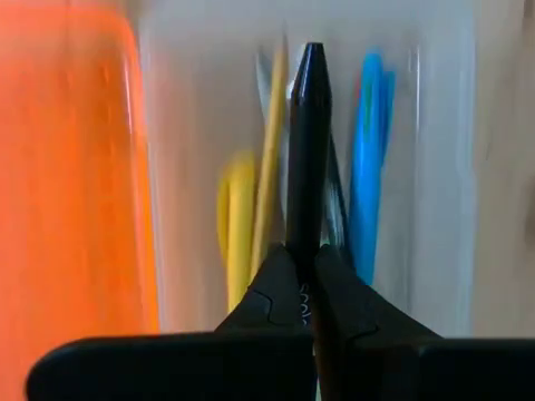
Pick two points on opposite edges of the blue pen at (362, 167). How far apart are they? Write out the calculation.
Actual size ≈ 1.4 cm
Opposite edges: (352, 166), (381, 170)
Apparent size = √((381 - 352)² + (170 - 166)²) = 29 px
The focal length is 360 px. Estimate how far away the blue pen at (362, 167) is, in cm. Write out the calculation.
Distance from the camera = focal length · actual size / apparent size = 360 · 1.4 / 29 = 17.4 cm
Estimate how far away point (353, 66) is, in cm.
17.1
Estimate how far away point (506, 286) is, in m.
0.192
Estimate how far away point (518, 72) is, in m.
0.178
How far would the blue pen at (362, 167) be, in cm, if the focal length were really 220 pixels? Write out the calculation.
Distance from the camera = focal length · actual size / apparent size = 220 · 1.4 / 29 = 10.6 cm
